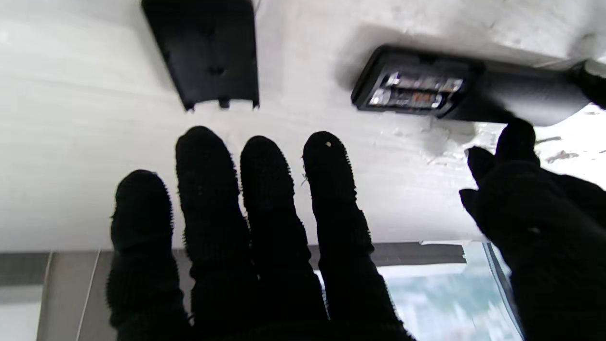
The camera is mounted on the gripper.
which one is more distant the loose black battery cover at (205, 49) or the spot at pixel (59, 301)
The spot at pixel (59, 301).
